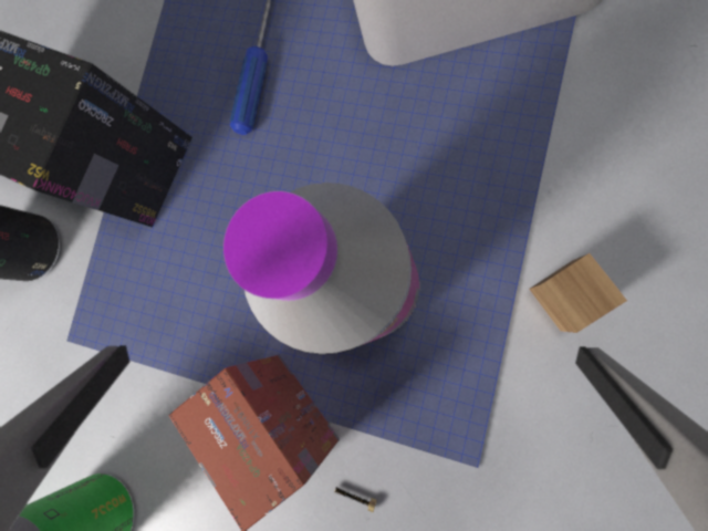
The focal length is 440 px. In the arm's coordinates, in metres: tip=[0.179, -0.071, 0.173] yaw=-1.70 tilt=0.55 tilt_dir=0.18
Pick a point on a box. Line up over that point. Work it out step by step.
Box: pixel (254, 436)
Where the gripper would land: (404, 330)
Gap right in the picture ≈ -0.067 m
Gap up in the picture ≈ -0.049 m
Picture right, in the arm's axes = (cos(yaw), sin(yaw)) = (cos(-1.70), sin(-1.70)) = (-0.129, -0.992)
Picture up, in the arm's axes = (-sin(yaw), cos(yaw)) = (0.992, -0.129)
Move = gap right × picture right + gap up × picture up = -0.067 × (-0.129, -0.992) + (-0.049) × (0.992, -0.129) = (-0.040, 0.073) m
Goal = tip + move = (0.179, -0.071) + (-0.040, 0.073) = (0.139, 0.002) m
Length of the move = √((-0.040)² + 0.073²) = 0.083 m
Lined up to begin with (within 0.02 m)? 0.083 ≥ 0.02, so no
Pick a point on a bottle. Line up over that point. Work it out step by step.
Bottle: pixel (303, 257)
Where the gripper would land: (404, 330)
Gap right in the picture ≈ -0.014 m
Gap up in the picture ≈ 0.024 m
Picture right, in the arm's axes = (cos(yaw), sin(yaw)) = (cos(-1.70), sin(-1.70)) = (-0.129, -0.992)
Picture up, in the arm's axes = (-sin(yaw), cos(yaw)) = (0.992, -0.129)
Move = gap right × picture right + gap up × picture up = -0.014 × (-0.129, -0.992) + 0.024 × (0.992, -0.129) = (0.026, 0.011) m
Goal = tip + move = (0.179, -0.071) + (0.026, 0.011) = (0.205, -0.060) m
Length of the move = √(0.026² + 0.011²) = 0.028 m
Lined up to begin with (within 0.02 m)? 0.028 ≥ 0.02, so no
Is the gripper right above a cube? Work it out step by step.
Cube: pixel (578, 294)
Where the gripper would land: (404, 330)
Gap right in the picture ≈ 0.097 m
Gap up in the picture ≈ 0.021 m
Picture right, in the arm's axes = (cos(yaw), sin(yaw)) = (cos(-1.70), sin(-1.70)) = (-0.129, -0.992)
Picture up, in the arm's axes = (-sin(yaw), cos(yaw)) = (0.992, -0.129)
Move = gap right × picture right + gap up × picture up = 0.097 × (-0.129, -0.992) + 0.021 × (0.992, -0.129) = (0.008, -0.099) m
Goal = tip + move = (0.179, -0.071) + (0.008, -0.099) = (0.187, -0.170) m
Length of the move = √(0.008² + (-0.099)²) = 0.099 m
Lined up (within 0.02 m)? 0.099 ≥ 0.02, so no
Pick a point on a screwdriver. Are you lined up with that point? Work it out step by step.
Screwdriver: pixel (250, 84)
Where the gripper would land: (404, 330)
Gap right in the picture ≈ -0.104 m
Gap up in the picture ≈ 0.170 m
Picture right, in the arm's axes = (cos(yaw), sin(yaw)) = (cos(-1.70), sin(-1.70)) = (-0.129, -0.992)
Picture up, in the arm's axes = (-sin(yaw), cos(yaw)) = (0.992, -0.129)
Move = gap right × picture right + gap up × picture up = -0.104 × (-0.129, -0.992) + 0.170 × (0.992, -0.129) = (0.182, 0.081) m
Goal = tip + move = (0.179, -0.071) + (0.182, 0.081) = (0.361, 0.010) m
Length of the move = √(0.182² + 0.081²) = 0.199 m
Lined up (within 0.02 m)? 0.199 ≥ 0.02, so no
